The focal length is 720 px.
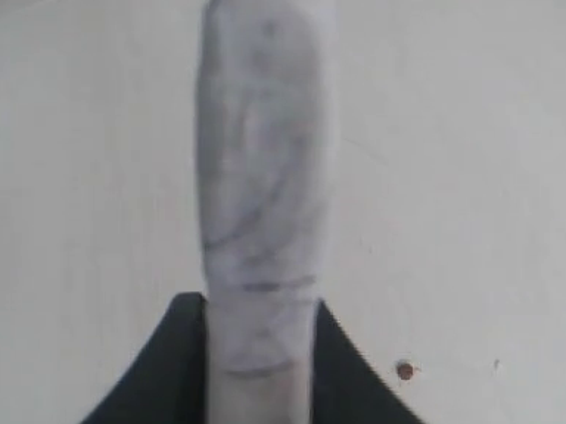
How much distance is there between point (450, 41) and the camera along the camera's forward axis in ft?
1.833

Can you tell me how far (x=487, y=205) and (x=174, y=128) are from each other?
9.61 inches

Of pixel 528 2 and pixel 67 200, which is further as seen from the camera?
pixel 528 2

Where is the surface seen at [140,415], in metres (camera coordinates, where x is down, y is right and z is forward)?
(0.022, -0.016, 0.081)

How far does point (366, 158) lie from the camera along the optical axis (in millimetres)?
488

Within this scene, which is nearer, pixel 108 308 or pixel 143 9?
pixel 108 308

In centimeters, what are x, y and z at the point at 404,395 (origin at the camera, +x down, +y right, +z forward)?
(8.8, 5.8, 36.6)

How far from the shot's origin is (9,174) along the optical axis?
561mm

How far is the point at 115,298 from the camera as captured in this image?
448 millimetres

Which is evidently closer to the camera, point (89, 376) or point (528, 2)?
point (89, 376)

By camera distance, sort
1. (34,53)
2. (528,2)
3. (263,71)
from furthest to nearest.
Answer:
(34,53) > (528,2) > (263,71)

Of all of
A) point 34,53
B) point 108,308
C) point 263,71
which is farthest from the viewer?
point 34,53

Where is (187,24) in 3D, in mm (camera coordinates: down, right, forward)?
(-177, -89, 668)

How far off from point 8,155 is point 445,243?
0.358 m

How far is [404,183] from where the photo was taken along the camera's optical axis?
1.523 feet

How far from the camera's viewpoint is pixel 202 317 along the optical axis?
0.107 m

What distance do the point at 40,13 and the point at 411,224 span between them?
51.0 centimetres

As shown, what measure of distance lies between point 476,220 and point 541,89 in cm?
12.8

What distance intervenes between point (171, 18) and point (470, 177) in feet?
1.179

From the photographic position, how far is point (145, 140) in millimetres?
554

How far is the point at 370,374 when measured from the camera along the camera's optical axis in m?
0.094

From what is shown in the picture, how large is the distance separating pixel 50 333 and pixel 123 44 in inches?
12.80

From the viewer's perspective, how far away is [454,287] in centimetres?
40.3
